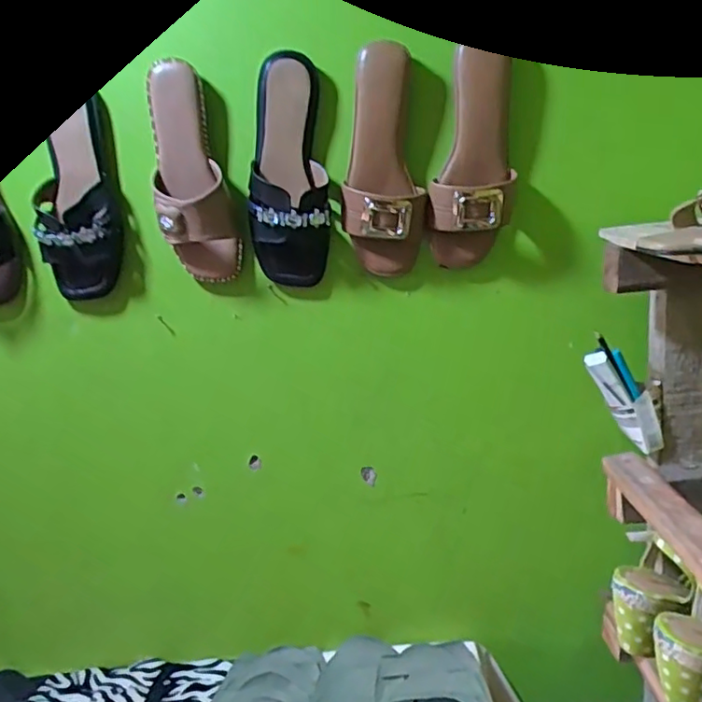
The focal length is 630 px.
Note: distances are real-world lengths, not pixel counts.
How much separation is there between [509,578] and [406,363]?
0.348 metres

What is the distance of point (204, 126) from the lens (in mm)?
734

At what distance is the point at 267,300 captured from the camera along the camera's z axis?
31.05 inches

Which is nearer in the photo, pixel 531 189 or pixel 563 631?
pixel 531 189

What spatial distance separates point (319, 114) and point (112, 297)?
349mm

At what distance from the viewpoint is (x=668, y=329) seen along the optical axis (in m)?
0.720

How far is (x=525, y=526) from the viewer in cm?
86.9

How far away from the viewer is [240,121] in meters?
0.752

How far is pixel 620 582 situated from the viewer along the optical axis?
0.685 metres

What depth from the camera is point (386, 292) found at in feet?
2.593

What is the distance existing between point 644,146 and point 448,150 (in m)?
0.236

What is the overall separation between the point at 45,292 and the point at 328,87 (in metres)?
0.459

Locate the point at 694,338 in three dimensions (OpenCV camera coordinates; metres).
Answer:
(0.395, -0.014, 0.723)

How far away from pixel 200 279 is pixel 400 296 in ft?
0.818

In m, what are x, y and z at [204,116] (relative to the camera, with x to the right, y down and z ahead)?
(-0.171, -0.274, 0.734)

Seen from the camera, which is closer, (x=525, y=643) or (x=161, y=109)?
(x=161, y=109)

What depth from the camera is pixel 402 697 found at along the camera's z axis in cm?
81.2

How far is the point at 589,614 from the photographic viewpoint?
883 millimetres

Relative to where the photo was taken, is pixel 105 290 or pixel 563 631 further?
pixel 563 631

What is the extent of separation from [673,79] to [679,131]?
58 millimetres

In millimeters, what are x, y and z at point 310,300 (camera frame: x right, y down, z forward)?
(-51, -64, 792)

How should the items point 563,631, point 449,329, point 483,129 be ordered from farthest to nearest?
point 563,631 > point 449,329 > point 483,129

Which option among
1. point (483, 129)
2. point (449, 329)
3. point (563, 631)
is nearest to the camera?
point (483, 129)
